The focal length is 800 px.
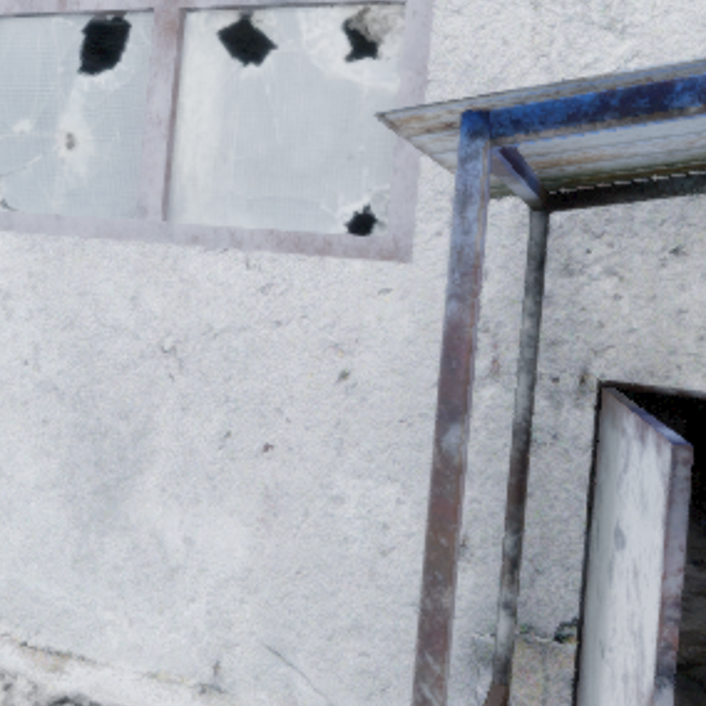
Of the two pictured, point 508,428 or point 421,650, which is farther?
point 508,428

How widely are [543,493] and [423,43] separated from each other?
6.48ft

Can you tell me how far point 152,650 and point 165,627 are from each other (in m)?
0.13

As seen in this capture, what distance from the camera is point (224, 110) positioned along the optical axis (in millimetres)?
21764

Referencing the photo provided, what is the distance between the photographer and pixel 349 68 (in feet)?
53.0

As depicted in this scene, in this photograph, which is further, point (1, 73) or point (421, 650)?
point (1, 73)

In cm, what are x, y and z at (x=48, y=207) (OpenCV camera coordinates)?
(-464, -226, 1190)

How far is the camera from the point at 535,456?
130 inches

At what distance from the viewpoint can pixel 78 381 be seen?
402 cm

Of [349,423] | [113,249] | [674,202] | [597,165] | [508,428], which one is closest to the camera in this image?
[597,165]

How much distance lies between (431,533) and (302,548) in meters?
1.91

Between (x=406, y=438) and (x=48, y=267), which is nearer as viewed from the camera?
(x=406, y=438)

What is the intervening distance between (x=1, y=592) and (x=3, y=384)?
1.07 meters

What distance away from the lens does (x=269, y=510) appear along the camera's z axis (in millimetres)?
3716

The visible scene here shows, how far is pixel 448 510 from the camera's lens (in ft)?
6.05

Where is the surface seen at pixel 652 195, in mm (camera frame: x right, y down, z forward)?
(1132, -608, 2966)

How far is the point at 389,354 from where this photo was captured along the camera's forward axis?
3.48 metres

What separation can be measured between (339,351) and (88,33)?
1422 cm

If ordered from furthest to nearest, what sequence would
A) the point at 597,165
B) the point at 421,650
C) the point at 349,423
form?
1. the point at 349,423
2. the point at 597,165
3. the point at 421,650

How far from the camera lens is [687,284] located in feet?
10.1

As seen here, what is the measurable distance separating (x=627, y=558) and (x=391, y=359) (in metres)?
1.32

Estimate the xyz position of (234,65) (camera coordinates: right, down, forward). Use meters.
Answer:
(-2.58, -6.31, 16.73)

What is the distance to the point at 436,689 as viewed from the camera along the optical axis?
6.17 ft
